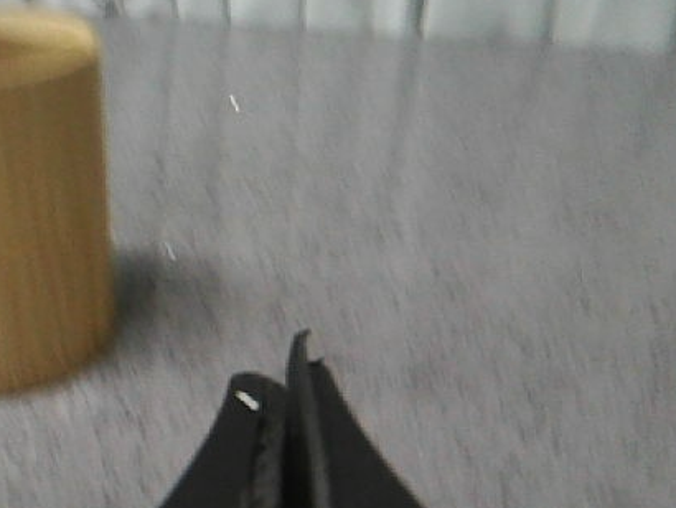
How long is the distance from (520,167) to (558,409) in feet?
0.712

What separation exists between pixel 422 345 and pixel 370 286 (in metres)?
0.046

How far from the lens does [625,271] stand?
0.410 meters

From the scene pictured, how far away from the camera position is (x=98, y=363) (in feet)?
1.044

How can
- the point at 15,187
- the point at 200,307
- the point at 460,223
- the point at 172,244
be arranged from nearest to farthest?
1. the point at 15,187
2. the point at 200,307
3. the point at 172,244
4. the point at 460,223

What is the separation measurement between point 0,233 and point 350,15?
535 millimetres

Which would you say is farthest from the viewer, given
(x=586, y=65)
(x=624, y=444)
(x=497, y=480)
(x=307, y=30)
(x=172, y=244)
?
(x=307, y=30)

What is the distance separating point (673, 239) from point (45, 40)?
0.326 meters

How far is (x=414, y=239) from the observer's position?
0.422 meters

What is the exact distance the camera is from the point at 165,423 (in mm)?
295

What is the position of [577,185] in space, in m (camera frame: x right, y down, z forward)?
(0.139, -0.041, 0.490)

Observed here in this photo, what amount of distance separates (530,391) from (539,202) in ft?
0.545

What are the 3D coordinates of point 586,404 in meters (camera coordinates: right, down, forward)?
(0.094, 0.057, 0.325)

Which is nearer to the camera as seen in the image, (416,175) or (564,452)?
(564,452)

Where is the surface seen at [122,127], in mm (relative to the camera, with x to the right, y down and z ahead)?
(-140, -82, 518)

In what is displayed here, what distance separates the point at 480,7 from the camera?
2.377 ft

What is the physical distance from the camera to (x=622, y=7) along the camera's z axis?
71.5cm

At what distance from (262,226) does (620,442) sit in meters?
0.198

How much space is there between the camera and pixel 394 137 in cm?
53.3

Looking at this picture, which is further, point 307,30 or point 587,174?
point 307,30

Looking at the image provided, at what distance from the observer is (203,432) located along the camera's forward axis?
293mm

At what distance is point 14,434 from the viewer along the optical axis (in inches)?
11.16

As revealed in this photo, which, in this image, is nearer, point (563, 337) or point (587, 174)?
point (563, 337)
